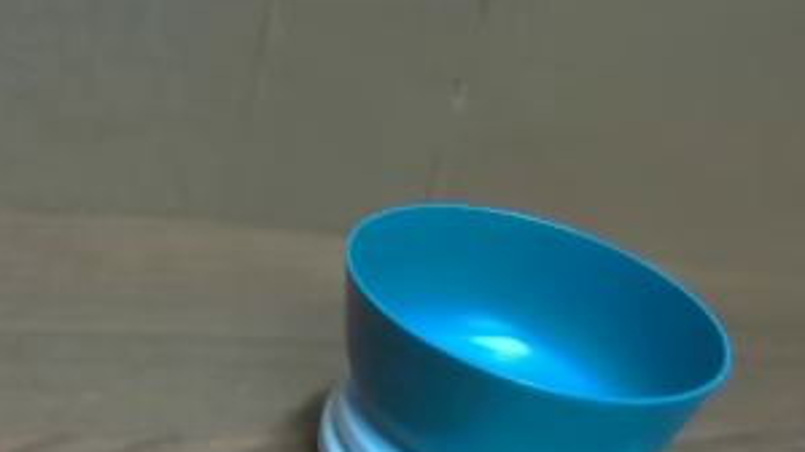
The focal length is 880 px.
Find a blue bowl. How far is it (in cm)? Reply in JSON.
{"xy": [534, 351], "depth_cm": 44.8}
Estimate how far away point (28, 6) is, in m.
0.51
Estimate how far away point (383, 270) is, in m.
0.41
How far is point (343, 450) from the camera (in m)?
0.38
